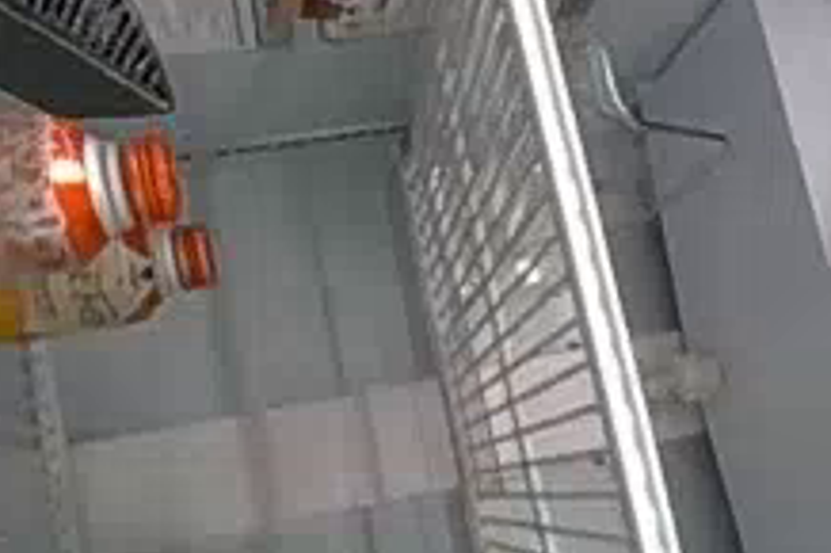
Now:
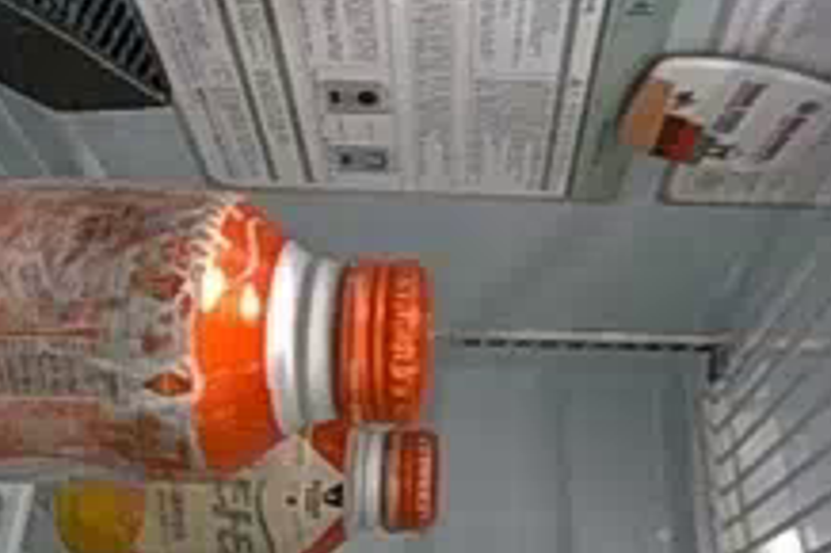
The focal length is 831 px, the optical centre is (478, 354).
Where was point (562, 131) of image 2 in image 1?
[241, 9]
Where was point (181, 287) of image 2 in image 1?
[40, 173]
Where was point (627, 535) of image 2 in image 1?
[363, 272]
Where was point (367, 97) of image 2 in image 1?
hidden
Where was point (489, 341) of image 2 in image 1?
[236, 149]
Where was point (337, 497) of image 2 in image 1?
[149, 273]
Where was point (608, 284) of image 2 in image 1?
[309, 98]
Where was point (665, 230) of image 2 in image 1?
[334, 59]
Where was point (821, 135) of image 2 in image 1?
out of view
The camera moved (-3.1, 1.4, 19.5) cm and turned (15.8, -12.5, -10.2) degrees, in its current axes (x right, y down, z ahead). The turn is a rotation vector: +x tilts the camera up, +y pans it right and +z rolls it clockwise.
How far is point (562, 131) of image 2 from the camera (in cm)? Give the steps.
Match in image 1: (241, 9)
Lens distortion: small
Without the rotation = (241, 9) rotated by (-15.8, 12.5, 10.2) degrees = (477, 245)
Shift in y = 245 − 131 = 114 px
Pixels from centre = 245 − 354 = -109 px
Depth = (focal length × move down − pixels from centre × move ahead) ÷ shift = (831 × 1.4 − (-109) × 19.5) ÷ 114 = (1163.4 − (-2125.5)) ÷ 114 = 3288.9 ÷ 114 = 28.9 cm
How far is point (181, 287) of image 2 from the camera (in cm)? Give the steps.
Match in image 1: (40, 173)
Lens distortion: small
Without the rotation = (40, 173) rotated by (-15.8, 12.5, 10.2) degrees = (274, 358)
Shift in x = 274 − 181 = 93 px
Pixels from centre = 274 − 478 = -204 px
Depth = (focal length × move right − pixels from centre × move ahead) ÷ shift = (831 × (-3.1) − (-204) × 19.5) ÷ 93 = (-2576.1 − (-3978)) ÷ 93 = 1401.9 ÷ 93 = 15.1 cm
